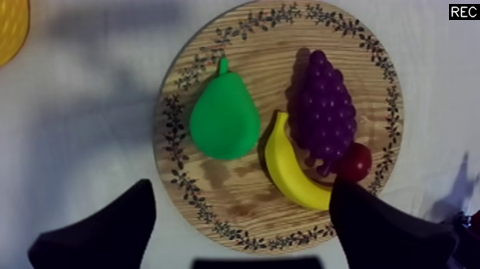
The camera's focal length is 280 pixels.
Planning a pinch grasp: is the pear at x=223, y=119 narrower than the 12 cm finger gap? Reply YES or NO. YES
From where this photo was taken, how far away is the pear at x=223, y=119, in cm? About 26.1 cm
